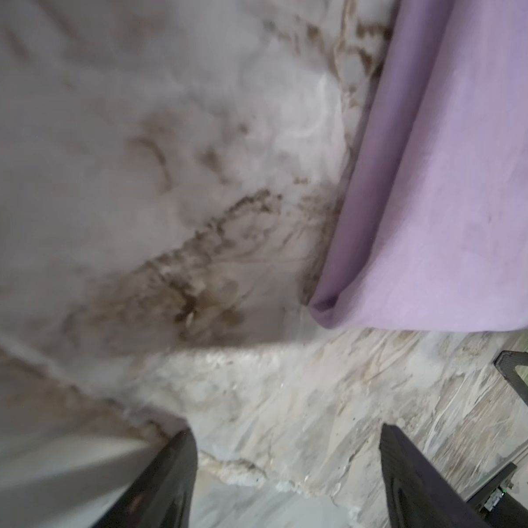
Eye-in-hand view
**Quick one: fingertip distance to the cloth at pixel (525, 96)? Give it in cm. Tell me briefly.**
Straight-line range from the fingertips to the cloth: 13.3 cm.

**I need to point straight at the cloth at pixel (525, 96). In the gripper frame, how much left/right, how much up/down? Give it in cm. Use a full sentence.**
The in-plane displacement from the gripper axis to the cloth at pixel (525, 96) amounts to 8.0 cm right and 9.4 cm up.

